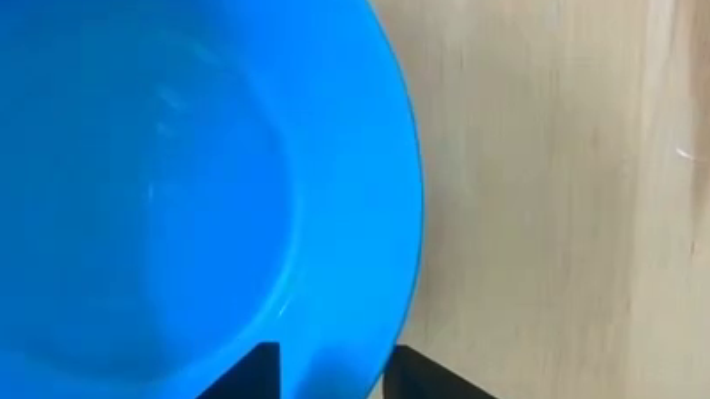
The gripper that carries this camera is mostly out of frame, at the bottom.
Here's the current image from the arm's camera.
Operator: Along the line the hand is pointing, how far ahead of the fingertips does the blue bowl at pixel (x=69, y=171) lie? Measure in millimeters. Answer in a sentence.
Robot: The fingertips would draw even with the blue bowl at pixel (x=69, y=171) after a forward move of 37 millimeters.
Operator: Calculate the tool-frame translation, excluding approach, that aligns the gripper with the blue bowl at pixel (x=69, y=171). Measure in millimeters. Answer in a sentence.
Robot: The sideways and vertical offset from the gripper's axis to the blue bowl at pixel (x=69, y=171) is 60 millimeters to the left and 34 millimeters up.
